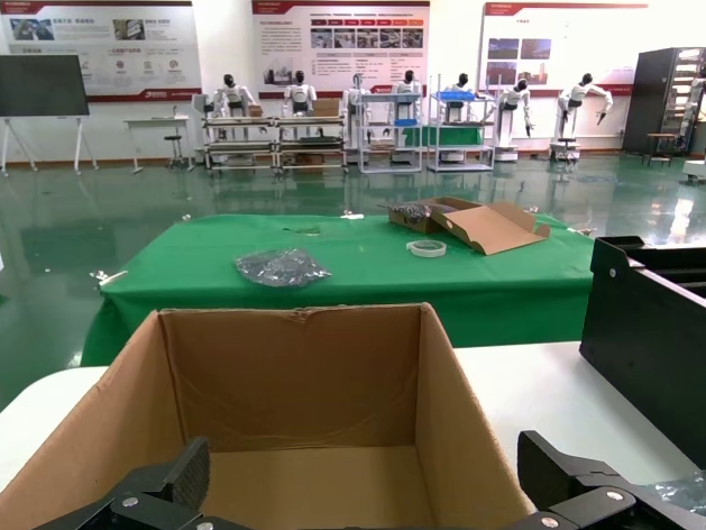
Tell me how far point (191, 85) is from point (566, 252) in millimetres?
7264

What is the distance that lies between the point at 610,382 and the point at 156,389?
1.677 ft

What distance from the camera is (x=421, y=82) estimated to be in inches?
290.15

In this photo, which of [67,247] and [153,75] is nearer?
[67,247]

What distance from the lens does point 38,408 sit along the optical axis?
497mm

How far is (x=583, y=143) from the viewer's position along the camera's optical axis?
7464 mm

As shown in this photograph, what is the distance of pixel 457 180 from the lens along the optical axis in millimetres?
6101

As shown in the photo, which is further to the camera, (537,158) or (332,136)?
(537,158)

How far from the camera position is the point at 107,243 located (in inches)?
152.16

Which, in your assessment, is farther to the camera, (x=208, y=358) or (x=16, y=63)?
(x=16, y=63)

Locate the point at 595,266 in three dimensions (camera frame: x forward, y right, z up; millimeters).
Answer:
(547, 301, -2)

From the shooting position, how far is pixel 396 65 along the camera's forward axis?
722.4cm

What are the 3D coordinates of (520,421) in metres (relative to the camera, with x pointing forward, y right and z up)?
(0.480, 0.182, -0.170)

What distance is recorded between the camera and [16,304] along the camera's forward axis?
2.815 m

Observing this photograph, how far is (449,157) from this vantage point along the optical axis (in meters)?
6.919

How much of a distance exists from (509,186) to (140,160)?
5.777m

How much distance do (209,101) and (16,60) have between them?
265.4 cm
